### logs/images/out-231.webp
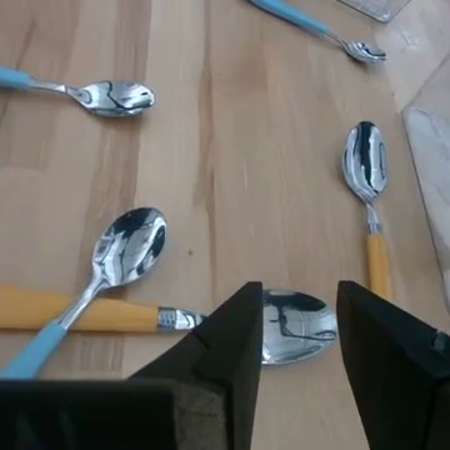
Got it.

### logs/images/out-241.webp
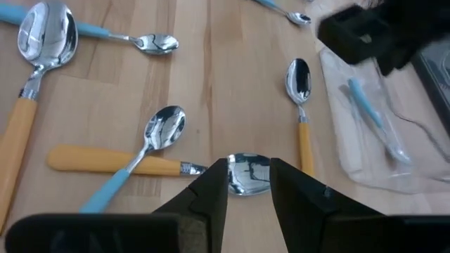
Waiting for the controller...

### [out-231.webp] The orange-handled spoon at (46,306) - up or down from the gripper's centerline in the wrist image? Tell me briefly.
Down from the camera's view.

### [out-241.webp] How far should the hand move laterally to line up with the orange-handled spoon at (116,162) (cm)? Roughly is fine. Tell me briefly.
10 cm left, approximately.

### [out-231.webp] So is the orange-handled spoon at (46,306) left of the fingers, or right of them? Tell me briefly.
left

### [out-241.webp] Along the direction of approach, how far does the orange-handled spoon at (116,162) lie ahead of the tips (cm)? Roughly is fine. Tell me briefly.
6 cm along the approach axis.

